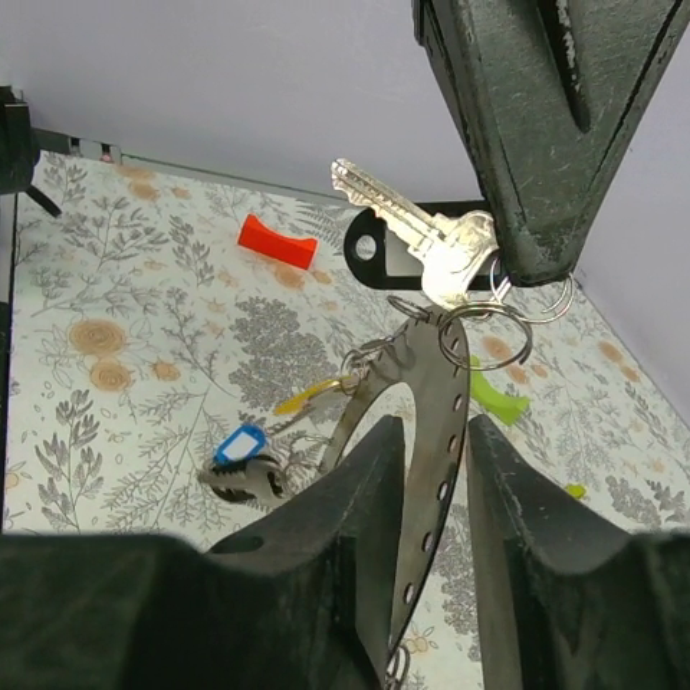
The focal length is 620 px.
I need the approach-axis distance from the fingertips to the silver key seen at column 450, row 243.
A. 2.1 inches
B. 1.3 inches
B. 1.3 inches
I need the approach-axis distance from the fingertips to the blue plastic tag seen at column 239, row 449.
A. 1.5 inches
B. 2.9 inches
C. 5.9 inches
C. 5.9 inches
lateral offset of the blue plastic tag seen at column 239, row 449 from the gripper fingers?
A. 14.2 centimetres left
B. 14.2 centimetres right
A. 14.2 centimetres left
